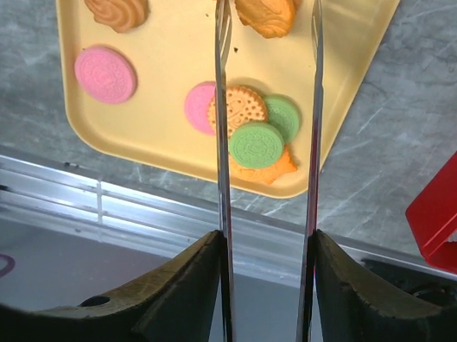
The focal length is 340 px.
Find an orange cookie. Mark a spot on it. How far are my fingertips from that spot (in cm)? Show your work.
Where the fingertips would meet: pixel (266, 239), depth ≈ 14.9 cm
Orange cookie: pixel (265, 11), depth ≈ 22.7 cm
Forward = object depth - fingertip depth = 22.7 - 14.9 = 7.8 cm
Right of the fingertips ≈ -0.4 cm
Down from the fingertips ≈ -14.4 cm
Total distance = √(forward² + right² + down²) = √(7.8² + (-0.4)² + (-14.4)²) = 16.4 cm
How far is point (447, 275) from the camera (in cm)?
41.2
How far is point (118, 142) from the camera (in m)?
0.307
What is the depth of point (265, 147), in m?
0.275
